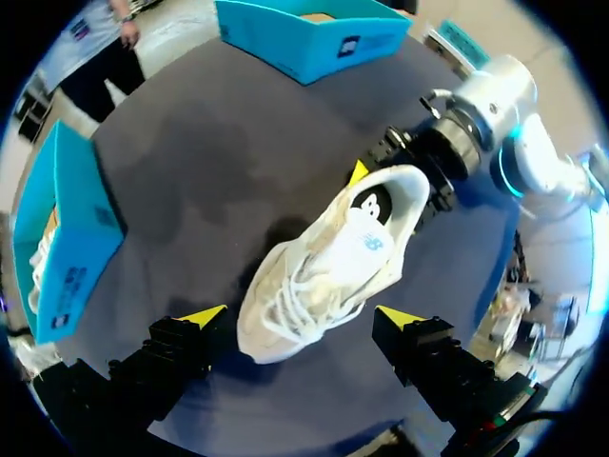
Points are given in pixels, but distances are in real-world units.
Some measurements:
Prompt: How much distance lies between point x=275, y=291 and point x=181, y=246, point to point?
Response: ~16.3 cm

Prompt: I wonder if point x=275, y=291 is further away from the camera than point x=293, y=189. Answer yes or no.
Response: no

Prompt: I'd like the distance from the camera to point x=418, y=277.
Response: ~28.9 cm

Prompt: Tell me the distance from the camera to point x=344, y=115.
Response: ~30.2 cm

